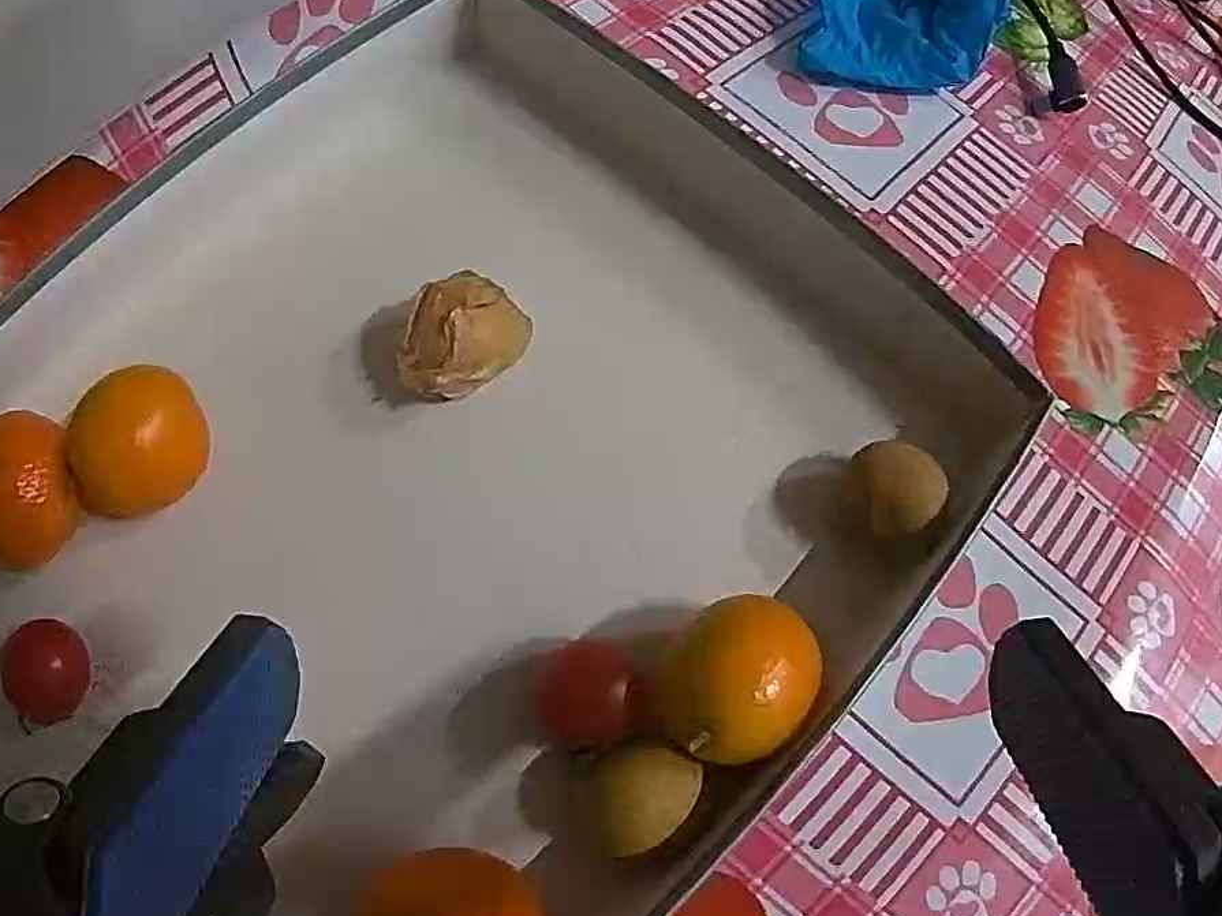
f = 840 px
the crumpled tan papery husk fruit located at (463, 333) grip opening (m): 0.033
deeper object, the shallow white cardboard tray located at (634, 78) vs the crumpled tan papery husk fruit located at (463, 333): shallow white cardboard tray
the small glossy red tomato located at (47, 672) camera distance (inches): 5.7
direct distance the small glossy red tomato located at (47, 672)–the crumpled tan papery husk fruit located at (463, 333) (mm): 126
